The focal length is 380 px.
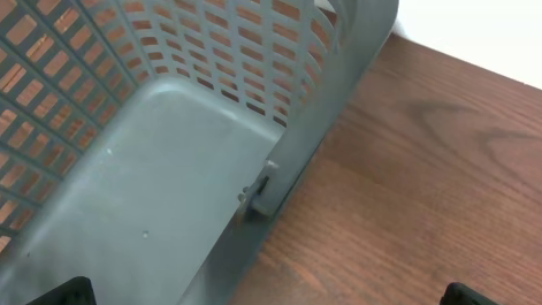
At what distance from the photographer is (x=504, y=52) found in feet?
1.529

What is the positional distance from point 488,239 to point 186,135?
14.48 inches

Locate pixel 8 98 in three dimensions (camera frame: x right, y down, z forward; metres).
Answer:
(-0.230, -0.047, 0.328)

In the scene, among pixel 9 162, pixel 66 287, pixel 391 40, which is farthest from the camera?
pixel 391 40

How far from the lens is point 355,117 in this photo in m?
0.479

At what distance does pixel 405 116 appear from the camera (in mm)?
476

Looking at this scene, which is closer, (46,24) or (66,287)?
(66,287)

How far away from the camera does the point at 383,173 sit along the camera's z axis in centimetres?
44.8

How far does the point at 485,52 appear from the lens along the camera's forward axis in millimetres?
480

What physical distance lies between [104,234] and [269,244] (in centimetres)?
18.9

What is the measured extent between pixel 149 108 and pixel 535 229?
1.556ft

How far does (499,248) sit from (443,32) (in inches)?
10.79

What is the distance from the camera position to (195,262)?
0.405 meters

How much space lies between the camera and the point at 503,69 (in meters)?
0.488

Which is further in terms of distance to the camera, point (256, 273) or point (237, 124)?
point (237, 124)

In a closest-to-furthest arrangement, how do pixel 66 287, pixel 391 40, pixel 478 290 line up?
1. pixel 66 287
2. pixel 478 290
3. pixel 391 40

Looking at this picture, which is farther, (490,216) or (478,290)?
(490,216)

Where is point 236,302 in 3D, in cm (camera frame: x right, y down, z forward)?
(-3.8, 16.3, 40.0)

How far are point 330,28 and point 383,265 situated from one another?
27.0 cm

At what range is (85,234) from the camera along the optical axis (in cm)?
42.0

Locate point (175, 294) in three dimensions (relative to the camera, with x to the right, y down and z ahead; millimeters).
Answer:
(-103, 152, 394)

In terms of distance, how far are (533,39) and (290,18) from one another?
0.328 metres

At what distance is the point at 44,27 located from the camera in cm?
32.9
